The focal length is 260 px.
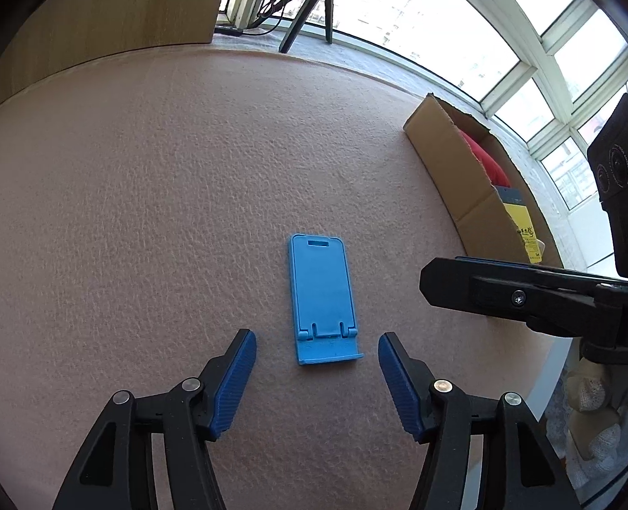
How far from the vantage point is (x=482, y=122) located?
0.629 m

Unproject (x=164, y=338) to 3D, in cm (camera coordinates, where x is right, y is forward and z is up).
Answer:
(-7.5, 10.6, -4.1)

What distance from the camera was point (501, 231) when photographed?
18.0 centimetres

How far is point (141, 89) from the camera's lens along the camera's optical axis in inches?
6.85

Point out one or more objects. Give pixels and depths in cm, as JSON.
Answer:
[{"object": "cardboard box", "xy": [452, 167], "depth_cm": 22.6}, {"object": "pink felt mat", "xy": [150, 191], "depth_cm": 13.6}, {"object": "blue phone stand", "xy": [322, 299], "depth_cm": 14.2}]

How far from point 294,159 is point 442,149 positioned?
0.165 metres

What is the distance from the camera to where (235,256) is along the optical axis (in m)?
0.140

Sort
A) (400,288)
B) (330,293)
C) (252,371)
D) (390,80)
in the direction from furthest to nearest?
(390,80), (400,288), (330,293), (252,371)

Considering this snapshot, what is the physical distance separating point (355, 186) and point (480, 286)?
14.7 centimetres

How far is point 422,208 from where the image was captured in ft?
0.738

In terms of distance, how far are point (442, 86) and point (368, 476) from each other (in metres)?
0.886

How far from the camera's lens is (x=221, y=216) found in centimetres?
14.8

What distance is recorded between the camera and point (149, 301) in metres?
0.111

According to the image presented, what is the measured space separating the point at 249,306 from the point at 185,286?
0.036 metres

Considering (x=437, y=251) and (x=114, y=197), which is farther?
(x=437, y=251)

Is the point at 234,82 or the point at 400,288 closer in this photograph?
the point at 400,288

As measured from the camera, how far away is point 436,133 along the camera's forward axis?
0.237 metres

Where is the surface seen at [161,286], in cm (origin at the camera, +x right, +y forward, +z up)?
(-8.1, 11.7, -1.6)
